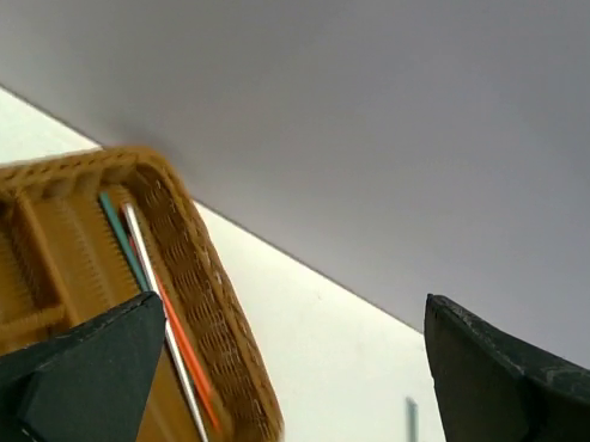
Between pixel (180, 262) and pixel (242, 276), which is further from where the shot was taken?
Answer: pixel (242, 276)
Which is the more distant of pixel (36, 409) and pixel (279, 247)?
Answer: pixel (279, 247)
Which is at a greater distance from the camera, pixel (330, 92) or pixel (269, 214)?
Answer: pixel (269, 214)
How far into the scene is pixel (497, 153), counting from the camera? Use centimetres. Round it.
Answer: around 36 cm
